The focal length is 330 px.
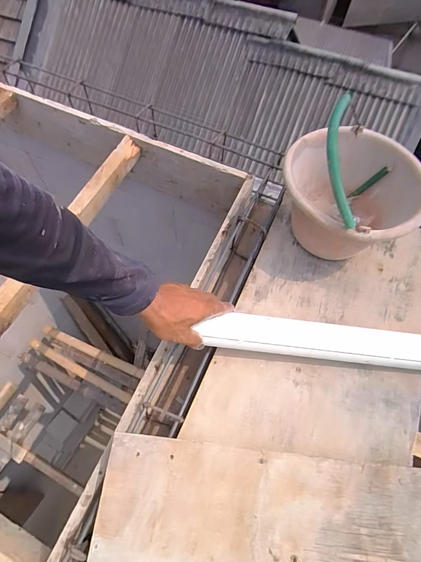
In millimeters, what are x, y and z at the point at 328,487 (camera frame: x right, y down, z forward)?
(169, 295, 478)

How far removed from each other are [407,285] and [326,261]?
0.533 feet

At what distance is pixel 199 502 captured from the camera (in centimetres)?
46.9

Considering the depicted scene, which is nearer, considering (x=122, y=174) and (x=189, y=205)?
(x=122, y=174)

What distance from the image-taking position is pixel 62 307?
90.78 inches

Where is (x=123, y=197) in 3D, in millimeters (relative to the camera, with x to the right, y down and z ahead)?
(-307, -294, 1178)

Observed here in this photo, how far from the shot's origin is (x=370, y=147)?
0.628 m

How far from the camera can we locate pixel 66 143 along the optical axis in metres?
1.060

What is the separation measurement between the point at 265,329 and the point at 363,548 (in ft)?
1.038

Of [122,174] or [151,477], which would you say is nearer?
[151,477]

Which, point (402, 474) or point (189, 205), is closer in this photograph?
point (402, 474)

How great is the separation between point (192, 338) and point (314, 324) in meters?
0.214

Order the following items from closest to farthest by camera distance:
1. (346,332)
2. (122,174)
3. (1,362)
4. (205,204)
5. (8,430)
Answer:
(346,332) → (122,174) → (205,204) → (8,430) → (1,362)

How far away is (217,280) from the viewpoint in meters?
0.774

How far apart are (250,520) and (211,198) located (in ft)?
2.453

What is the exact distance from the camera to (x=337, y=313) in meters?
0.642

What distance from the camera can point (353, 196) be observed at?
70.6cm

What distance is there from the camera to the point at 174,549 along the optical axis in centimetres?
44.2

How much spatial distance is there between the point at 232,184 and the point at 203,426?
22.78 inches

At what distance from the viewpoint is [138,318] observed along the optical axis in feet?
9.341

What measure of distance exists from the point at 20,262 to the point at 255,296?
17.68 inches

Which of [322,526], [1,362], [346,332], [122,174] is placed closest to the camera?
[322,526]

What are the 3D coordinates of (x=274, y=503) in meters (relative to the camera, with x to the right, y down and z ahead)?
(0.090, 0.312, 0.470)
